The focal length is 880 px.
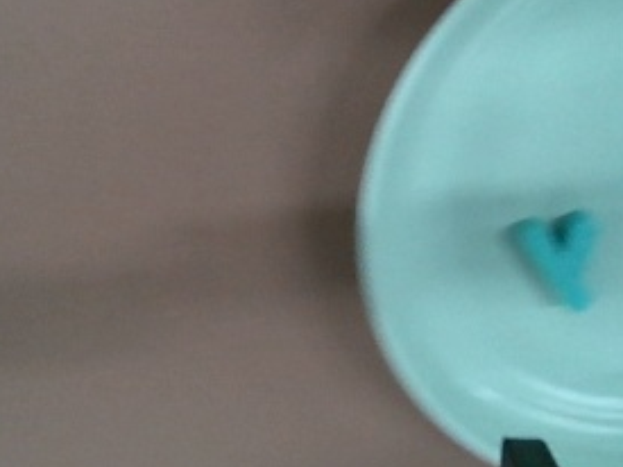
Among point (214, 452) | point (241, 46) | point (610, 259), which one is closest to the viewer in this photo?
point (241, 46)

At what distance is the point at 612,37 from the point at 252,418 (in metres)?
0.174

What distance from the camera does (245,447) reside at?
0.319 meters

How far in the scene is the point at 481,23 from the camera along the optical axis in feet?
0.781

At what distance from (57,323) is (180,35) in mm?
107

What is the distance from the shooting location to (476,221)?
0.899ft

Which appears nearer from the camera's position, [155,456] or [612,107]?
[612,107]

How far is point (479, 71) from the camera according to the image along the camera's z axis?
0.249 metres

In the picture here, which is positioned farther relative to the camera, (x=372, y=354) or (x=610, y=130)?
(x=372, y=354)

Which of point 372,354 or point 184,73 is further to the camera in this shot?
point 372,354

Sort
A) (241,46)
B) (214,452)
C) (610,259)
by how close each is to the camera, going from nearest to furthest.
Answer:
1. (241,46)
2. (610,259)
3. (214,452)

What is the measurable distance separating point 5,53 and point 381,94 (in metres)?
0.113

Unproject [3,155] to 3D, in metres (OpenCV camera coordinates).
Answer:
(-0.096, -0.025, 0.270)

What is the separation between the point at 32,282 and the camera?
0.950ft

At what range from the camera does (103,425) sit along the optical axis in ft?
1.030

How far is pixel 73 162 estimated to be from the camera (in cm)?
27.2

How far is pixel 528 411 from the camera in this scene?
0.300m

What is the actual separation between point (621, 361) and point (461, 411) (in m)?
0.059

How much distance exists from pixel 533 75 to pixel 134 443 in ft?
0.609

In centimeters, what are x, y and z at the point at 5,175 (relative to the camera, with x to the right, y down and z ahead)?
(-9.6, -1.8, 27.3)

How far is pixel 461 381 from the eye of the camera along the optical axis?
0.955 ft

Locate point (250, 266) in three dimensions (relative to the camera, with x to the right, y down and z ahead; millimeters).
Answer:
(-20, 10, 288)
